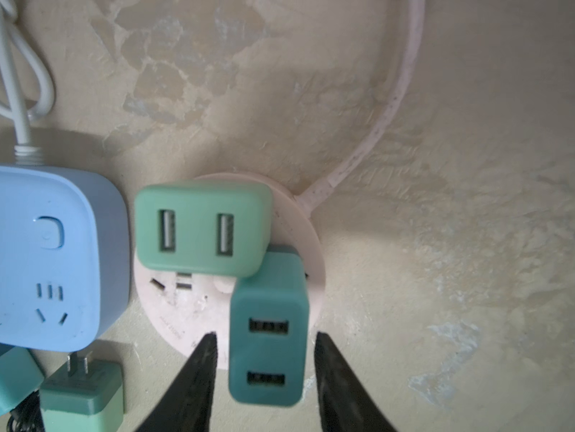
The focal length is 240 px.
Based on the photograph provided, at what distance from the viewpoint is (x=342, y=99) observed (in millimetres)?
135

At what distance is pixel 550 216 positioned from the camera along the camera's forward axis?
14.8 centimetres

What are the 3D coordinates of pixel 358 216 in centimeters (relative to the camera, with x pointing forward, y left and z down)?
(14.7, -4.1, 0.0)

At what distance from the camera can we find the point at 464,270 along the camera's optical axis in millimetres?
153

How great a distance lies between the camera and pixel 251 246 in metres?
0.072

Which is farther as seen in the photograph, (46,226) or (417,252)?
(417,252)

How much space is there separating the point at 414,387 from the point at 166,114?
0.224 metres

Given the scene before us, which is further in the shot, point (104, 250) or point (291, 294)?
point (104, 250)

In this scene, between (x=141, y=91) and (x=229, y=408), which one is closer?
(x=141, y=91)

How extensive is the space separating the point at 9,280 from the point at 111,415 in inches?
4.06

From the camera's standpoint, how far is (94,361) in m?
0.161

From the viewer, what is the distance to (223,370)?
6.49 inches

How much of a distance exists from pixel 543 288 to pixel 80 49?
0.298m

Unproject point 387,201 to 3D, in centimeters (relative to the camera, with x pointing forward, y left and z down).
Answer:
(14.5, -5.7, -0.8)

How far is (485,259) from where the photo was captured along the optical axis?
15.2 centimetres

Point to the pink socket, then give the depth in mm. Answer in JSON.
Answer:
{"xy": [179, 318], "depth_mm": 126}

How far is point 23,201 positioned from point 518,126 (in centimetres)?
26.1

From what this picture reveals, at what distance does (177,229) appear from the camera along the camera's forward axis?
2.77 inches
